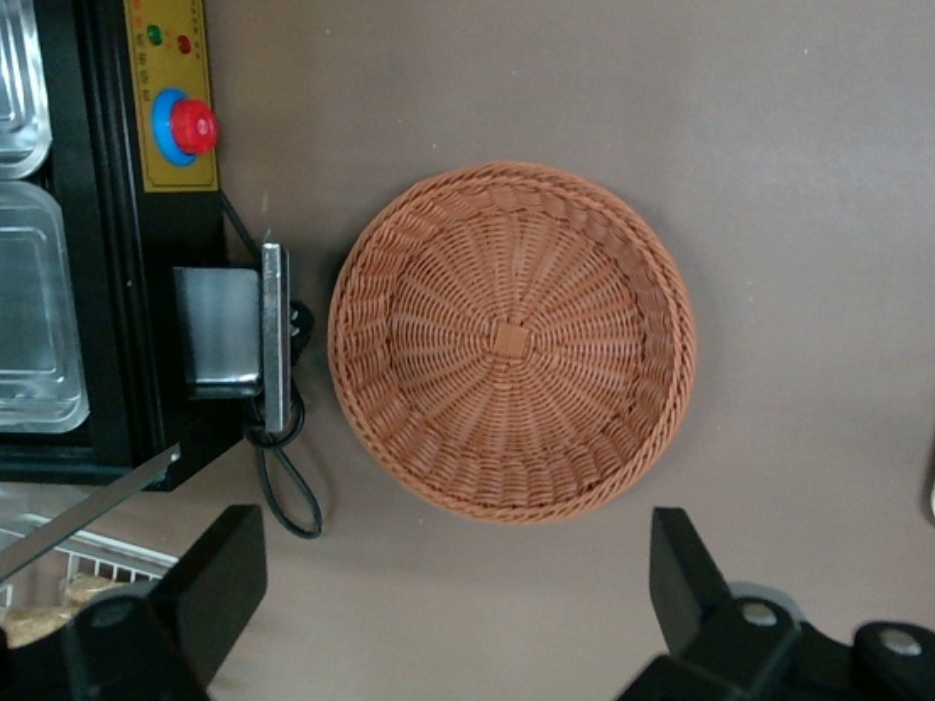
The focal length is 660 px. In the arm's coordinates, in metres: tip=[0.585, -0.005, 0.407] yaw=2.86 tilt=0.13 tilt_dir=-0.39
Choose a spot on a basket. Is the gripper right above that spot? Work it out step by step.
Basket: at (511, 340)
Spot straight below the gripper: (556, 297)
Offset right in the picture ≈ -0.038 m
Offset up in the picture ≈ -0.037 m
Picture right, in the arm's axes = (cos(yaw), sin(yaw)) = (cos(2.86), sin(2.86)) = (-0.961, 0.278)
Picture up, in the arm's axes = (-sin(yaw), cos(yaw)) = (-0.278, -0.961)
Move = offset right · picture right + offset up · picture up = -0.038 · (-0.961, 0.278) + (-0.037) · (-0.278, -0.961) = (0.047, 0.025) m
Goal = tip + move = (0.585, -0.005) + (0.047, 0.025) = (0.632, 0.020) m
Distance to move = √(0.047² + 0.025²) = 0.053 m
Lined up (within 0.02 m)? 0.053 ≥ 0.02, so no
